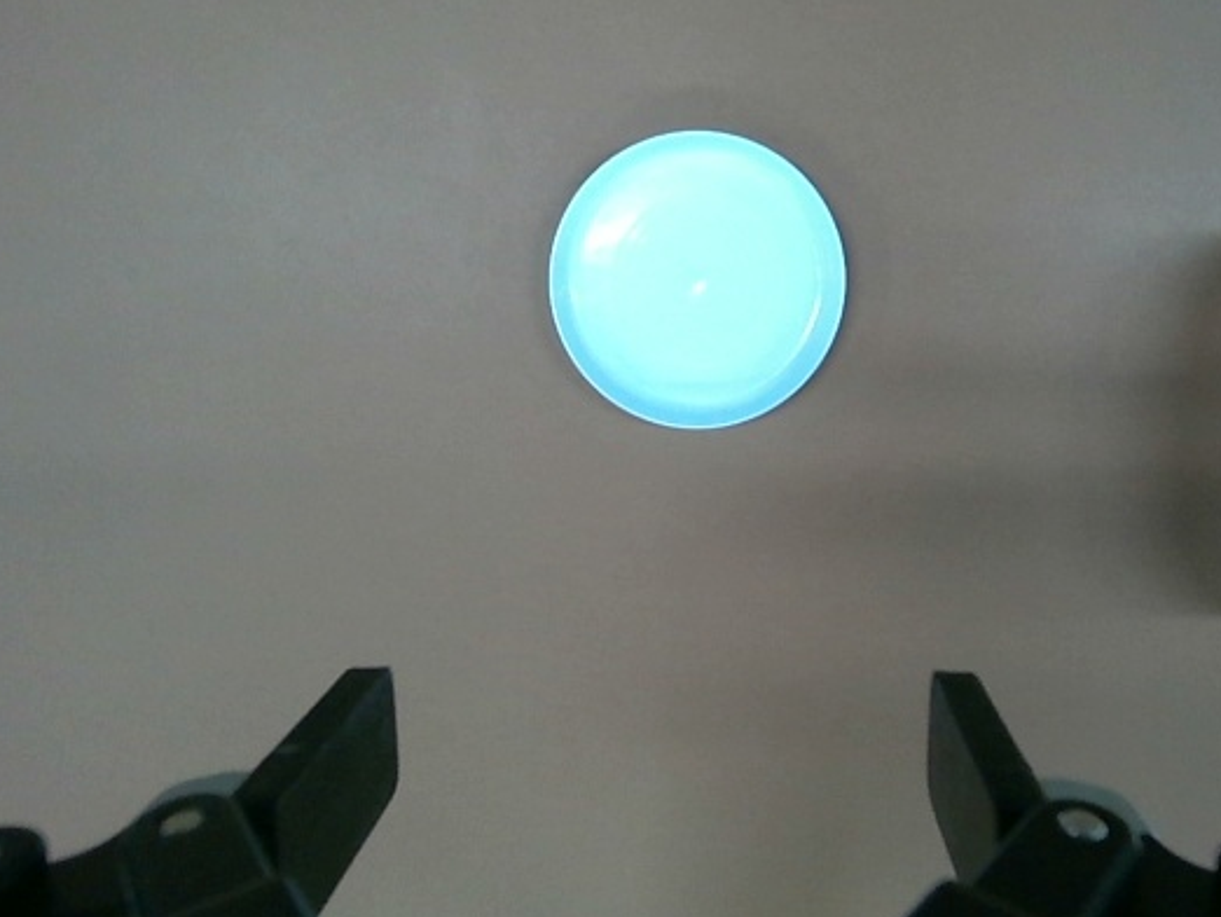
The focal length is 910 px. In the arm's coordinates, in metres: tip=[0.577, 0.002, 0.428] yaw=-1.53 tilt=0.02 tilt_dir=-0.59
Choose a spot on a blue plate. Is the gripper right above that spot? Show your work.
Blue plate: pixel (698, 265)
Going straight down, the gripper lands at: (697, 428)
Offset right in the image: about 0.002 m
Offset up in the image: about 0.104 m
Image right, in the arm's axes = (cos(yaw), sin(yaw)) = (cos(-1.53), sin(-1.53)) = (0.041, -0.999)
Image up, in the arm's axes = (-sin(yaw), cos(yaw)) = (0.999, 0.041)
Move = offset right * image right + offset up * image up = 0.002 * (0.041, -0.999) + 0.104 * (0.999, 0.041) = (0.104, 0.002) m
Goal = tip + move = (0.577, 0.002) + (0.104, 0.002) = (0.681, 0.004) m
Length of the move = sqrt(0.104^2 + 0.002^2) = 0.104 m
Lined up (within 0.02 m)? 0.104 >= 0.02, so no
